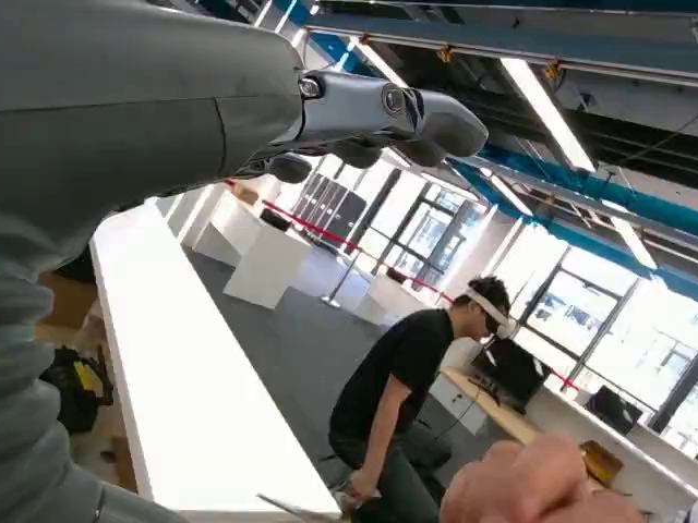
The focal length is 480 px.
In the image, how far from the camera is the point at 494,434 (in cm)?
260.8

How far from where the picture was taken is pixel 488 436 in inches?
103.20

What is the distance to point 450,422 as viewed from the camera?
2.73 meters

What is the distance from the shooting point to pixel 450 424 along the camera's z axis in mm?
2717

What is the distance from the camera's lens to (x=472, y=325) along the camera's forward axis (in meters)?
1.94
